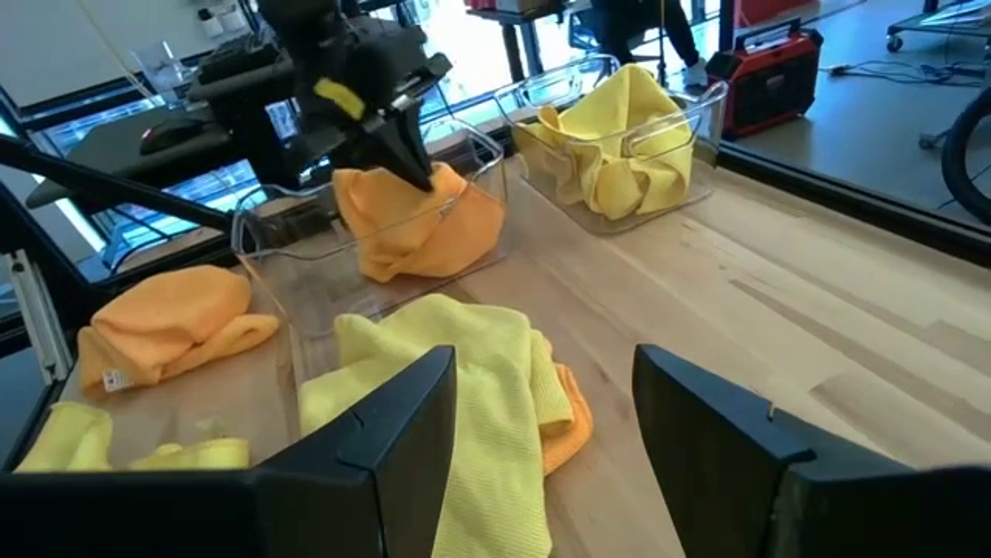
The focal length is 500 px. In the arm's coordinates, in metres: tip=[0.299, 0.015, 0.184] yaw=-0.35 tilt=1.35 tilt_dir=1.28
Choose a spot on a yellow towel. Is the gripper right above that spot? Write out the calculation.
Yellow towel: pixel (621, 171)
Spot straight below the gripper: below the picture
Error right in the picture: about 0.070 m
Error up in the picture: about 0.381 m
Picture right, in the arm's axes = (cos(yaw), sin(yaw)) = (cos(-0.35), sin(-0.35)) = (0.939, -0.343)
Picture up, in the arm's axes = (-sin(yaw), cos(yaw)) = (0.343, 0.939)
Move = error right * picture right + error up * picture up = 0.070 * (0.939, -0.343) + 0.381 * (0.343, 0.939) = (0.196, 0.334) m
Goal = tip + move = (0.299, 0.015) + (0.196, 0.334) = (0.495, 0.349) m
Distance to move = sqrt(0.196^2 + 0.334^2) = 0.387 m
Lined up (within 0.02 m)? 0.387 >= 0.02, so no
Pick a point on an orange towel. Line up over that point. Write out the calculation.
Orange towel: pixel (562, 444)
Spot straight below the gripper: below the picture
Error right in the picture: about -0.020 m
Error up in the picture: about 0.118 m
Picture right, in the arm's axes = (cos(yaw), sin(yaw)) = (cos(-0.35), sin(-0.35)) = (0.939, -0.343)
Picture up, in the arm's axes = (-sin(yaw), cos(yaw)) = (0.343, 0.939)
Move = error right * picture right + error up * picture up = -0.020 * (0.939, -0.343) + 0.118 * (0.343, 0.939) = (0.022, 0.118) m
Goal = tip + move = (0.299, 0.015) + (0.022, 0.118) = (0.321, 0.133) m
Distance to move = sqrt(0.022^2 + 0.118^2) = 0.120 m
Already lined up (within 0.02 m)? 0.120 >= 0.02, so no
